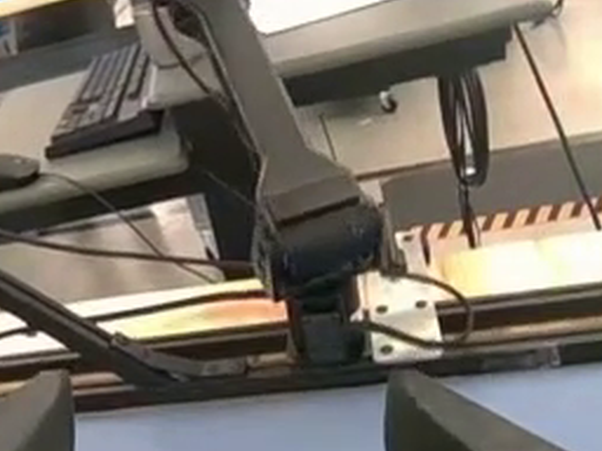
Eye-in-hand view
[request] Which is closer to the camera if you compare point 170,407 and point 544,149? Use a full sentence.
[reply] In this photo, of point 170,407 and point 544,149, the one closer to the camera is point 170,407.
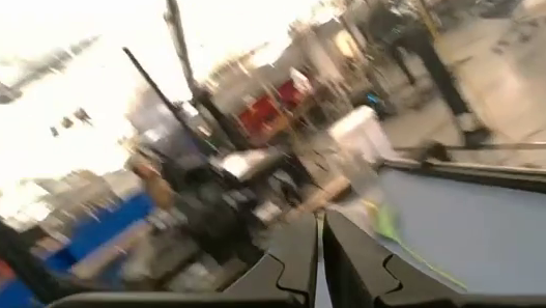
[request] Which is closer to the camera if you compare point 10,287 and point 91,21? Use a full sentence.
[reply] In this photo, of point 10,287 and point 91,21, the one closer to the camera is point 10,287.
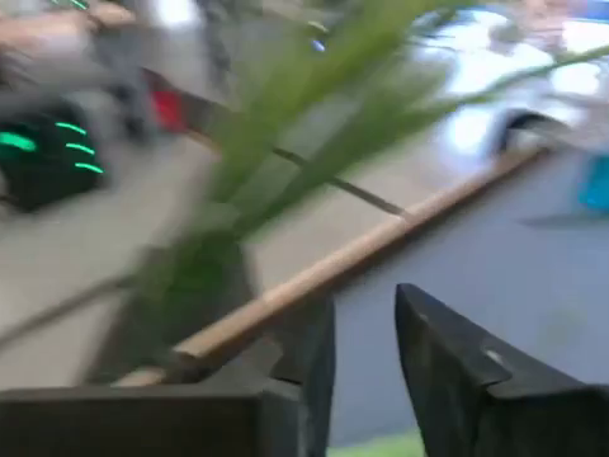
[request] Which is closer to the camera if you compare point 306,245 and point 142,178? Use a full sentence.
[reply] In this photo, of point 306,245 and point 142,178, the one closer to the camera is point 306,245.
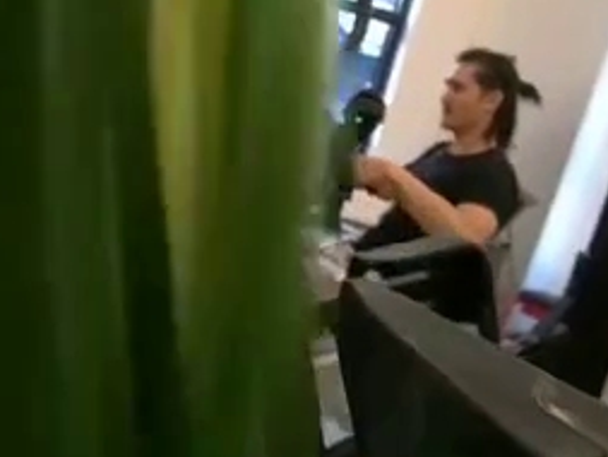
[request] Which is closer to the camera if you compare point 486,410 and point 414,32? Use a full sentence.
[reply] In this photo, of point 486,410 and point 414,32, the one closer to the camera is point 486,410.
